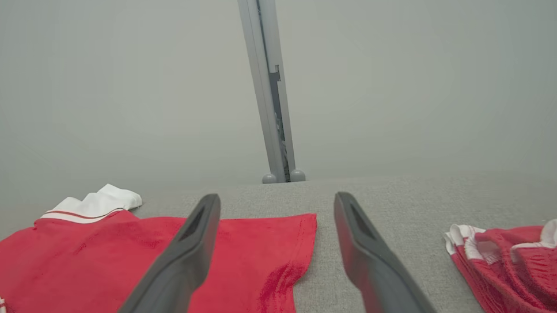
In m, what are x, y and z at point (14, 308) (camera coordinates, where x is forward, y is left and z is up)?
(0.249, 0.255, -0.147)

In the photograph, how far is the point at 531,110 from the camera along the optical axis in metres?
0.62

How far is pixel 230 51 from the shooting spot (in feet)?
2.10

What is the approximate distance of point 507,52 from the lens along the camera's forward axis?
0.58m

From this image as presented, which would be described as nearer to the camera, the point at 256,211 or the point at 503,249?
the point at 503,249

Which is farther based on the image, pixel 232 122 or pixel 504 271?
pixel 232 122

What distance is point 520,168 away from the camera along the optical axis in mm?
667

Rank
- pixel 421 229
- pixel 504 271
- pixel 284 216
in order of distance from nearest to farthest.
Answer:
pixel 504 271
pixel 421 229
pixel 284 216

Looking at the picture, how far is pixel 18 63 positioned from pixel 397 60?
2.981 ft

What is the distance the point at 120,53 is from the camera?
2.184 feet

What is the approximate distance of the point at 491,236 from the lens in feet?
0.73

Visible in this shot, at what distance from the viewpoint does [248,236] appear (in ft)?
0.96

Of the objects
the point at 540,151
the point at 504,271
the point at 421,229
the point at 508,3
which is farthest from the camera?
the point at 540,151

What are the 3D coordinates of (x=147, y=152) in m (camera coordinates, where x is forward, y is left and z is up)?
(0.758, 0.354, 0.010)

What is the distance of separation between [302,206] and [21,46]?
0.81m

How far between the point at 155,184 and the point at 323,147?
479 mm

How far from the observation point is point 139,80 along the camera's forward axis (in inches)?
27.00

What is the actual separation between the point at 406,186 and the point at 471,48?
39.5 centimetres

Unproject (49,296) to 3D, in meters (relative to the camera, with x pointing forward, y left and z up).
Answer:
(0.257, 0.223, -0.136)

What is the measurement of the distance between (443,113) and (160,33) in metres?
0.66

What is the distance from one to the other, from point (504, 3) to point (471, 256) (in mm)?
571

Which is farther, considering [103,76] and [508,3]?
[103,76]

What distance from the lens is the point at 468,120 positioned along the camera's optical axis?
64.2cm
